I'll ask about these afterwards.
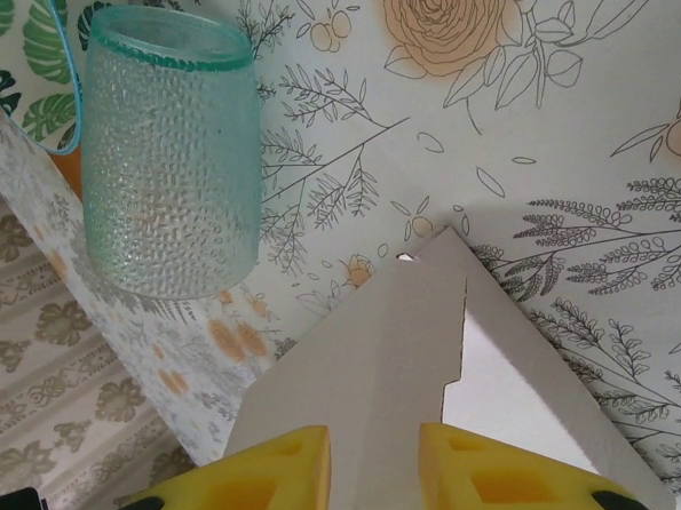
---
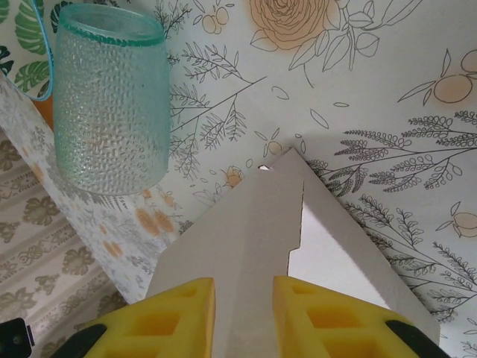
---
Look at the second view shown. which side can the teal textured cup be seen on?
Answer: left
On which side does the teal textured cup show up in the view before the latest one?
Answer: left
